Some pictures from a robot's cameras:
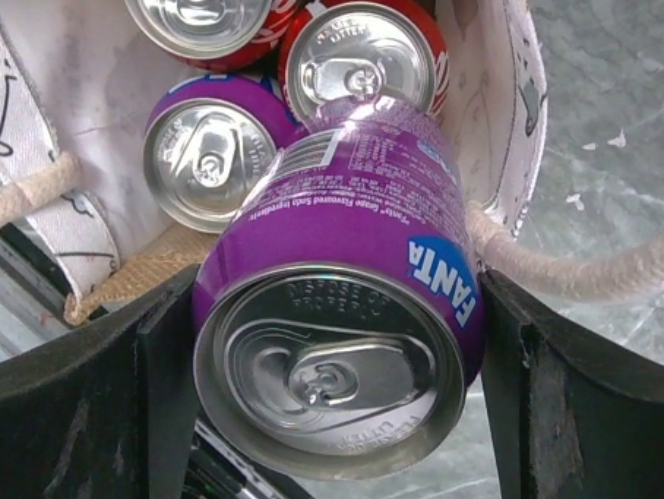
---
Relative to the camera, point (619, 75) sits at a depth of 29.6 cm.
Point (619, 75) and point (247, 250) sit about 26.9 cm from each other.
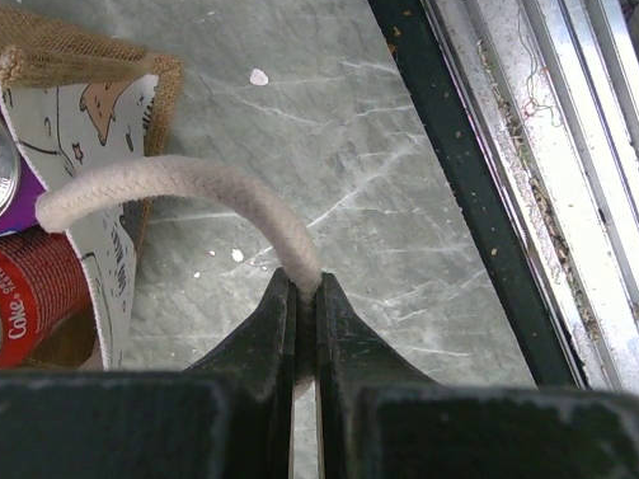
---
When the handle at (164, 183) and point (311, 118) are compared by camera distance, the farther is point (311, 118).
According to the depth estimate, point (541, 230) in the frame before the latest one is 33.8 cm from the camera.
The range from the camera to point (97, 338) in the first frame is 9.5 cm.
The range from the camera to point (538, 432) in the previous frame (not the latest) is 9.6 cm.
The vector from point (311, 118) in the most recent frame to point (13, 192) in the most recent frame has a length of 15.7 cm.
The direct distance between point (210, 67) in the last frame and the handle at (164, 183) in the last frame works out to 18.3 cm.
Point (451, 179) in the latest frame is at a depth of 30.5 cm.
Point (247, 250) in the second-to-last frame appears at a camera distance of 11.2 cm.
